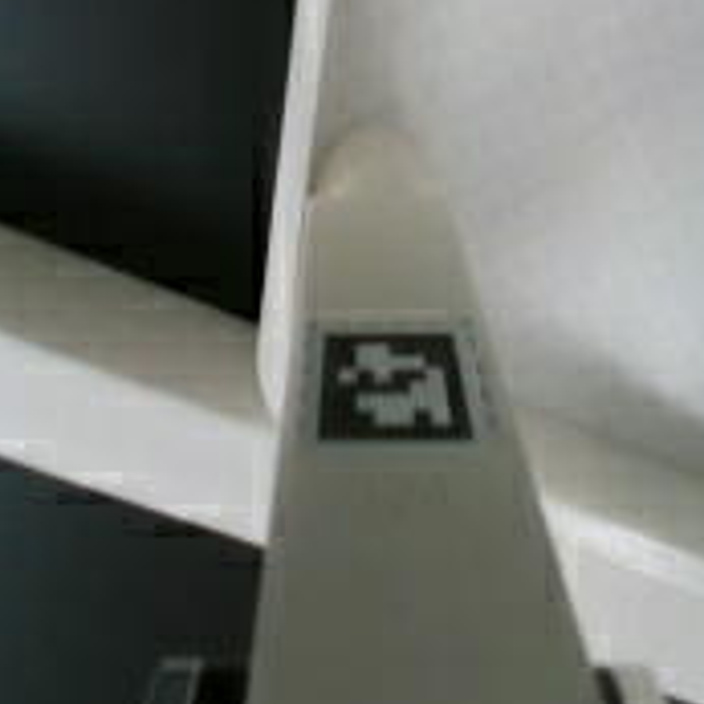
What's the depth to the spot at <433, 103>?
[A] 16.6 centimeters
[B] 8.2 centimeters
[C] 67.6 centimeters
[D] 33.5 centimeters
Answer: [A]
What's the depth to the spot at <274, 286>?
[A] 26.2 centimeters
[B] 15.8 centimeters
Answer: [B]
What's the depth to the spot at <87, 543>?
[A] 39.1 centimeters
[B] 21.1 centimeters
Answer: [B]
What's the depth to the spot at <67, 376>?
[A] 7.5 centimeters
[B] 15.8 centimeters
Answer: [B]
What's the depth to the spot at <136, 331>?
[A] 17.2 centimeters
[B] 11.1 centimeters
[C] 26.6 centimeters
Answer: [A]
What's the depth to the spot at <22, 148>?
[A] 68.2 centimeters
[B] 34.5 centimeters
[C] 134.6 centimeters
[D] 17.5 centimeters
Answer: [D]
